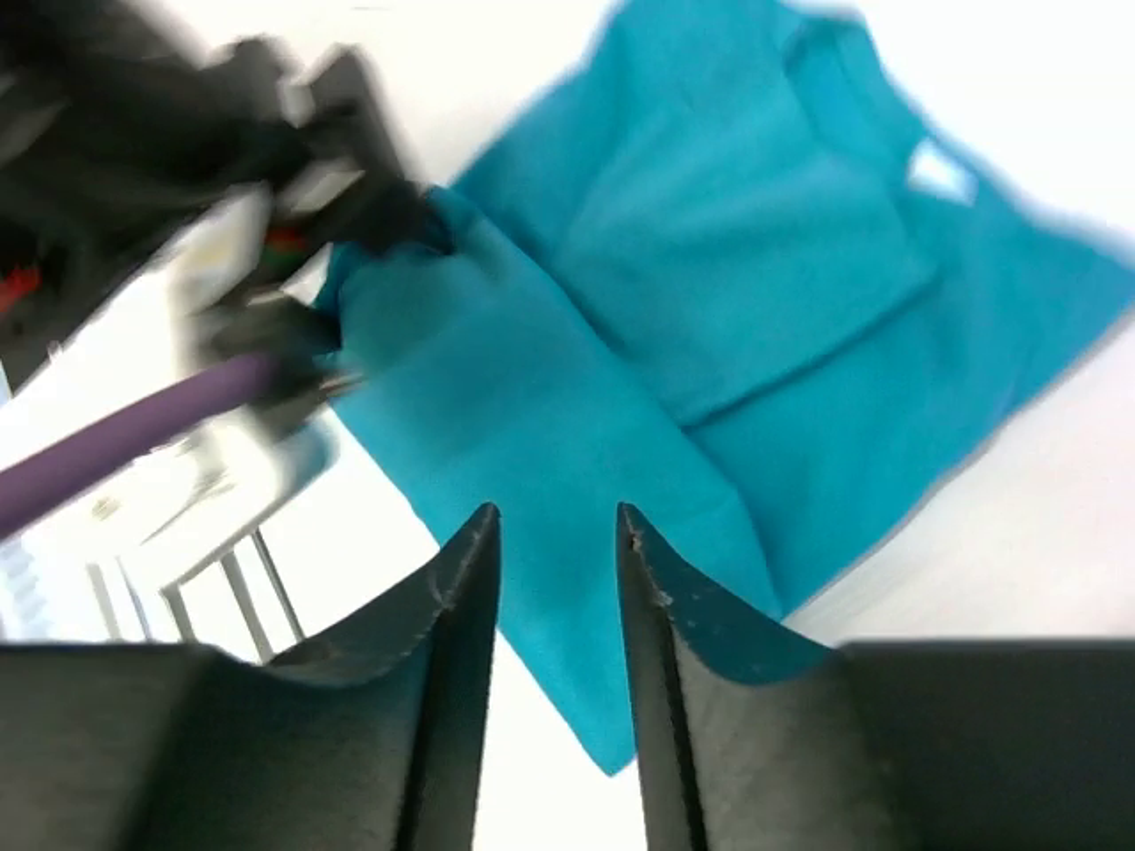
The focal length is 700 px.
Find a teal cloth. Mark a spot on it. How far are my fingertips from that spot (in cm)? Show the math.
Where the fingertips would meet: pixel (555, 524), depth ≈ 14.9 cm
Teal cloth: pixel (699, 314), depth ≈ 25.8 cm
Forward = object depth - fingertip depth = 25.8 - 14.9 = 10.9 cm
Right of the fingertips ≈ 5.2 cm
Down from the fingertips ≈ -6.3 cm
Straight-line distance = sqrt(forward^2 + right^2 + down^2) = sqrt(10.9^2 + 5.2^2 + (-6.3)^2) = 13.6 cm
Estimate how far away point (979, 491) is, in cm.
23.6
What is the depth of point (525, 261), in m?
0.25
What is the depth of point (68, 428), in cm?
11.7
